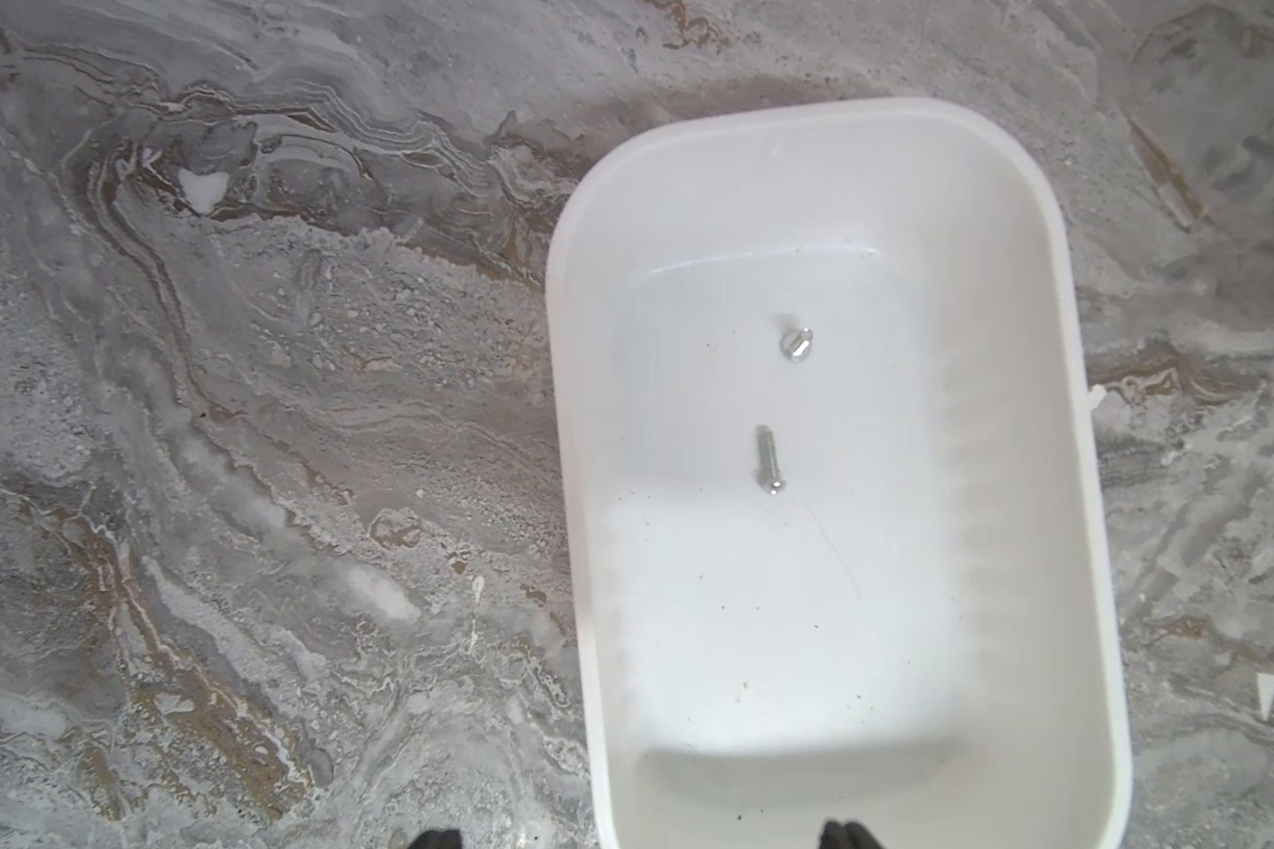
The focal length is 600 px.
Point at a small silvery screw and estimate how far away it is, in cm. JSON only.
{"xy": [764, 432], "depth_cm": 24.1}
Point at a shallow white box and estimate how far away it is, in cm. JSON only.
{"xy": [847, 646], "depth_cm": 23.8}
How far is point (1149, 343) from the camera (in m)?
0.244
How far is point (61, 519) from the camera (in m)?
0.245
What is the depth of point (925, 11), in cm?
24.8
